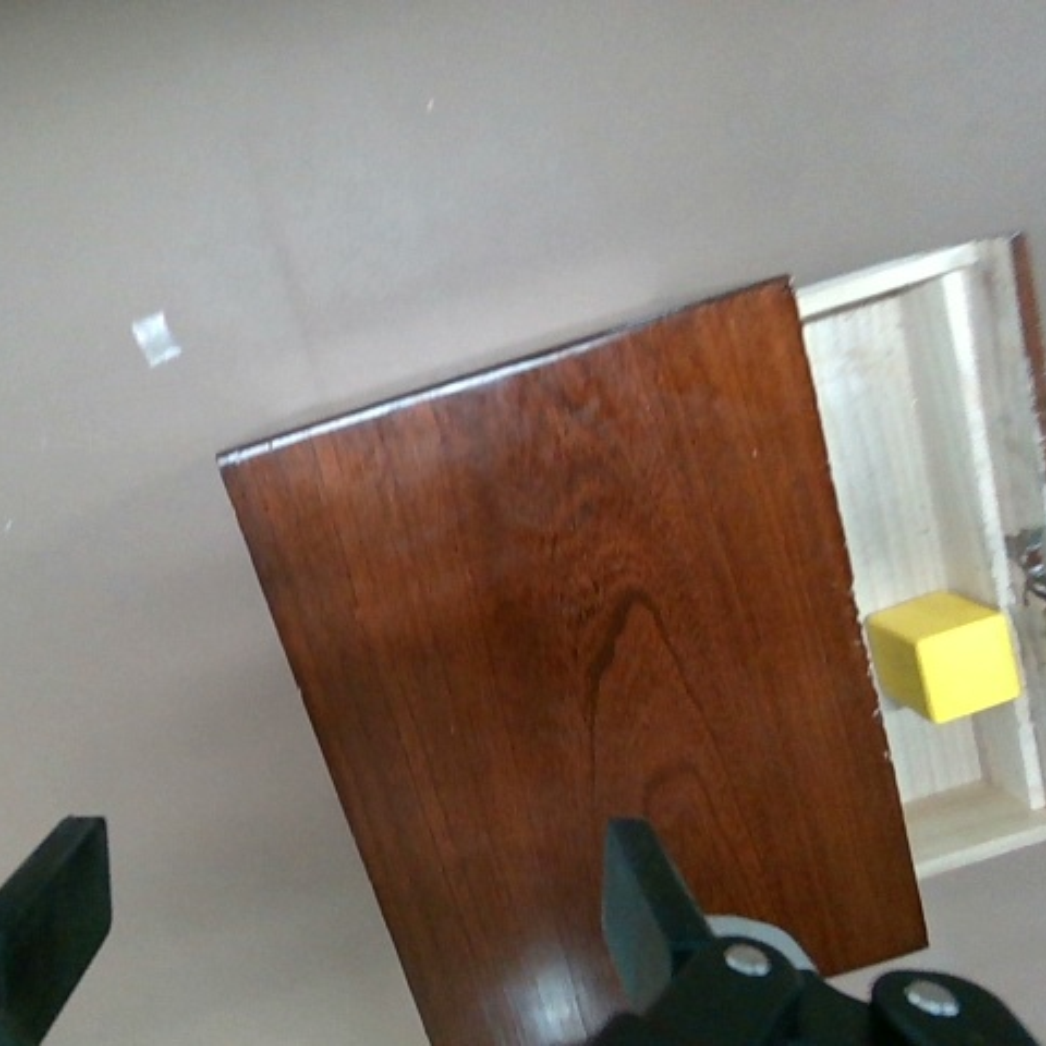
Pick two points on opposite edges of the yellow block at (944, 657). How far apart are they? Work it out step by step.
True size ≈ 7.0 cm
Edges: (928, 592), (960, 719)
Size in the image = √((960 − 928)² + (719 − 592)²) = 131 px
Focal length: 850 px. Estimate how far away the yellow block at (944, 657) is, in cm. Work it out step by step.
Distance from the camera = focal length × true size / size in the image = 850 × 7.0 / 131 = 45.4 cm
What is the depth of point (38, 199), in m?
0.536
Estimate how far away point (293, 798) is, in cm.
62.4
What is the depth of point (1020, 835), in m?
0.447
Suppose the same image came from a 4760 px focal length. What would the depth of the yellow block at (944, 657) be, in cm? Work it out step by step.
Distance from the camera = focal length × true size / size in the image = 4760 × 7.0 / 131 = 254.4 cm
